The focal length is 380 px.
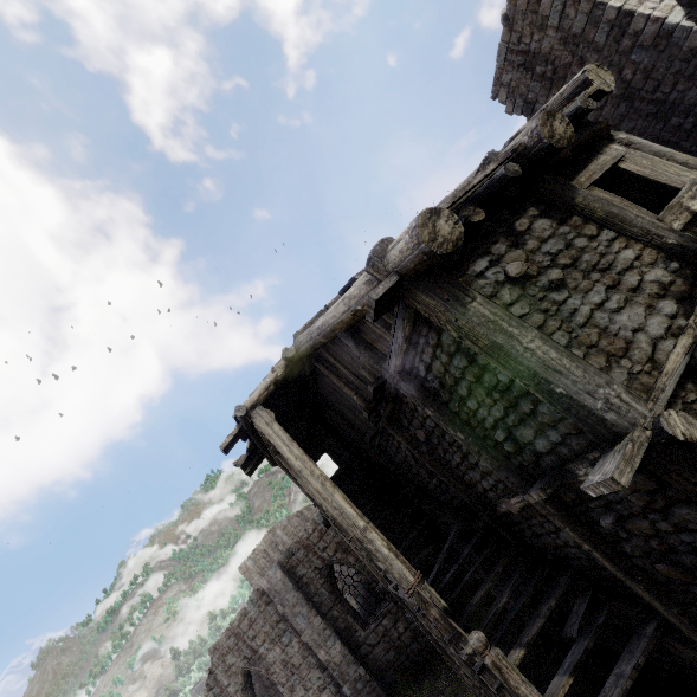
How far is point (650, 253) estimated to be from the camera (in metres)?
4.83

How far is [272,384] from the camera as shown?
9546 mm

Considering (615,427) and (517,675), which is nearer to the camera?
(615,427)

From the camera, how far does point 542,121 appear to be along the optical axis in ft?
16.4

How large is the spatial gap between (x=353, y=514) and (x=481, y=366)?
185 inches

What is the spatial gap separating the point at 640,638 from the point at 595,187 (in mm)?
6502

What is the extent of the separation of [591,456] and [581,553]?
277 cm

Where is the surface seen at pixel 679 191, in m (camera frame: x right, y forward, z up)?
(4.86, 5.72, 2.31)

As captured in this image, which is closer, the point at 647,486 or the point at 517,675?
the point at 647,486

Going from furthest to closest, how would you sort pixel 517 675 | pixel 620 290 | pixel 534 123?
1. pixel 517 675
2. pixel 534 123
3. pixel 620 290

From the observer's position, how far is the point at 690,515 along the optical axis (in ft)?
12.3

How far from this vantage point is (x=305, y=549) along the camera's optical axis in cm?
1820

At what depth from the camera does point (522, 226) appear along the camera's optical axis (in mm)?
5219

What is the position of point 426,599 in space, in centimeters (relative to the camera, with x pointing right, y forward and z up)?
(143, 685, -459)

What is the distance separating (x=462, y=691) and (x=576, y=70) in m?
21.6

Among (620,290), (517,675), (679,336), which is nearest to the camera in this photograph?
(679,336)

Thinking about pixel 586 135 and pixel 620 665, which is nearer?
pixel 620 665

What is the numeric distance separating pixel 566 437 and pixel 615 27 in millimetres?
14650

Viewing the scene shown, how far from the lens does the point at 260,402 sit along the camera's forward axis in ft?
30.7

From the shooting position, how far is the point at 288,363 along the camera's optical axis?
983 centimetres

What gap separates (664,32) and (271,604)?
86.0 feet

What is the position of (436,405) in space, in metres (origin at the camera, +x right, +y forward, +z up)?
(1.45, 6.28, -0.94)

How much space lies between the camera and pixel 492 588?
11.2 meters
